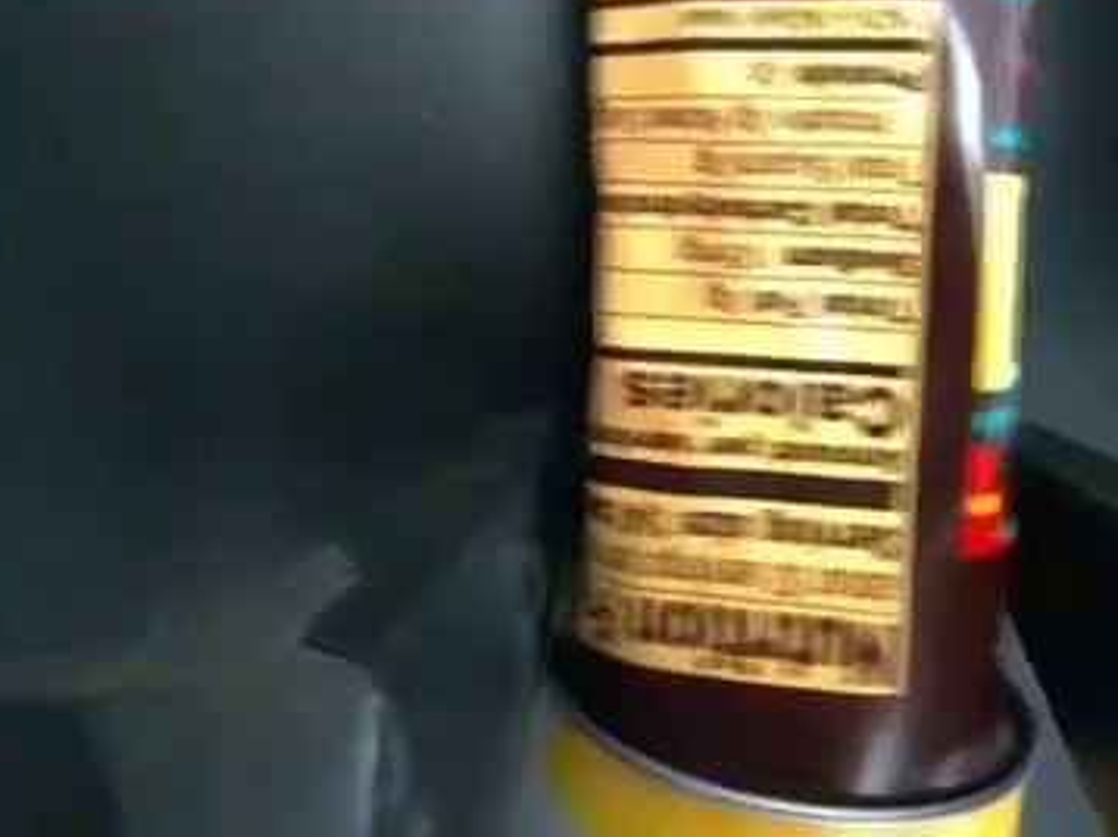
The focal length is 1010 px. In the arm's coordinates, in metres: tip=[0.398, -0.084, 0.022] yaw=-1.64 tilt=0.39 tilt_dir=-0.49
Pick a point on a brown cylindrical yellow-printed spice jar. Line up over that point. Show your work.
Brown cylindrical yellow-printed spice jar: at (801, 307)
Where the gripper would land: (789, 449)
Error right in the image ≈ -0.006 m
Error up in the image ≈ 0.016 m
Image right, in the arm's axes = (cos(yaw), sin(yaw)) = (cos(-1.64), sin(-1.64)) = (-0.069, -0.998)
Image up, in the arm's axes = (-sin(yaw), cos(yaw)) = (0.998, -0.069)
Move = error right * image right + error up * image up = -0.006 * (-0.069, -0.998) + 0.016 * (0.998, -0.069) = (0.016, 0.005) m
Goal = tip + move = (0.398, -0.084) + (0.016, 0.005) = (0.414, -0.079) m
Length of the move = sqrt(0.016^2 + 0.005^2) = 0.017 m
Already lined up (within 0.02 m)? 0.017 < 0.02, so yes
